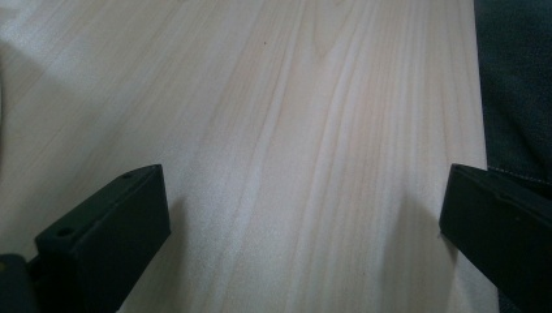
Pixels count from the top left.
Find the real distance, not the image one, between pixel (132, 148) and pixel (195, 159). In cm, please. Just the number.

2.7

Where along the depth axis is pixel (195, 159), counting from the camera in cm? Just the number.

11.1

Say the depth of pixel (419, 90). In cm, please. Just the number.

12.9

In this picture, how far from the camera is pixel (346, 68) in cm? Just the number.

13.4

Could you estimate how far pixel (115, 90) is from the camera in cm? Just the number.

12.5

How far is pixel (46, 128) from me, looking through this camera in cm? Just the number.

11.6

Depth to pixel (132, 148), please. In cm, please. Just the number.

11.3

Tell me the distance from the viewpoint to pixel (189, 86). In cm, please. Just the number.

12.7

